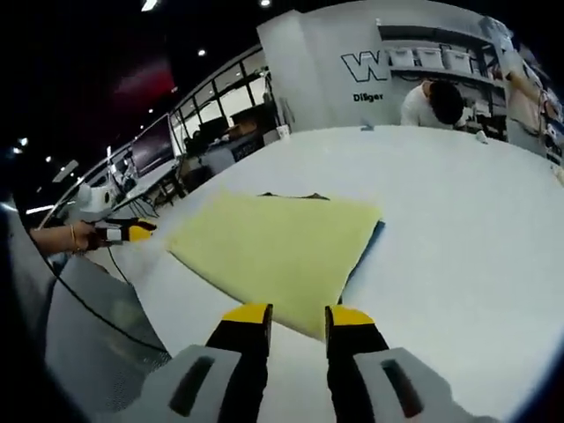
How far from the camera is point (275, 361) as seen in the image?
134 millimetres

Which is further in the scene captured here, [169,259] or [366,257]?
[169,259]

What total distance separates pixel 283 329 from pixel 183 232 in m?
0.33

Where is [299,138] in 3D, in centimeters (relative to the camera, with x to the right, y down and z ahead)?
(4.5, -44.7, 95.6)

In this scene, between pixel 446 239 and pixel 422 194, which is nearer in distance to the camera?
pixel 446 239

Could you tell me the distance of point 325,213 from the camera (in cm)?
27.8

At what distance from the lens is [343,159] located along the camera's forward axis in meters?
0.50

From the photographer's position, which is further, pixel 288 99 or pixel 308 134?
pixel 288 99

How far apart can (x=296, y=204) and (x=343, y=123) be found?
260.7 centimetres

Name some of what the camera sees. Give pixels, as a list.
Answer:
- person (432, 101)

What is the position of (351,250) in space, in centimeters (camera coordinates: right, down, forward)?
(7.0, 3.6, 20.7)

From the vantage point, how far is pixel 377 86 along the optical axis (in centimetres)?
186.3

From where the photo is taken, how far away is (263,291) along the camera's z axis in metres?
0.20

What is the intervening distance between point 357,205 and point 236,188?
1.237 feet

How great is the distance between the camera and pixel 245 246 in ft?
0.91

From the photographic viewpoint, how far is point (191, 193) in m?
0.65

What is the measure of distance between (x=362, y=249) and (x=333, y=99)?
2.75 meters

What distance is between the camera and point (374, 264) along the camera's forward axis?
0.20 metres
